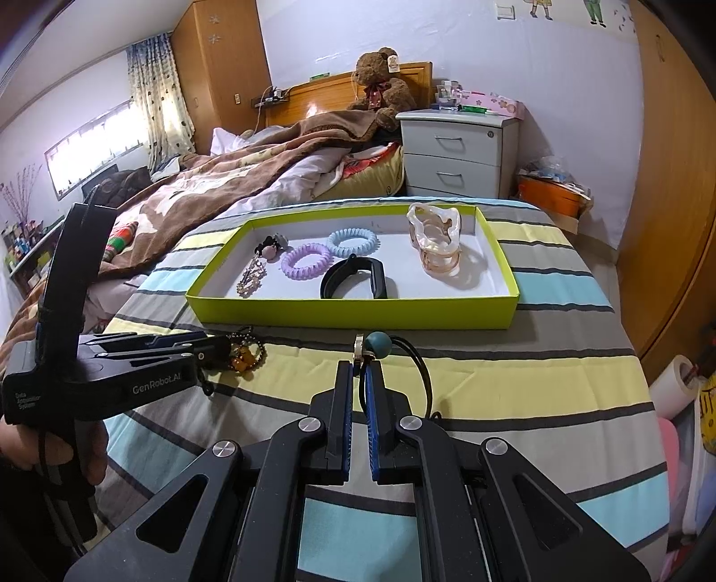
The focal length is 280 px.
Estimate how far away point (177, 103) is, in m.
1.688
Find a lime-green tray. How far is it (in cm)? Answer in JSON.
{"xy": [304, 301], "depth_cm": 19.4}
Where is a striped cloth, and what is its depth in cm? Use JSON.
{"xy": [558, 384], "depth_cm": 14.4}
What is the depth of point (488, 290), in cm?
22.0
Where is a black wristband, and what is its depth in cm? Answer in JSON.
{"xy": [347, 267], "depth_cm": 24.6}
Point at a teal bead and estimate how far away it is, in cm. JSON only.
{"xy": [379, 342], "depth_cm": 12.8}
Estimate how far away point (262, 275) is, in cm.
28.0
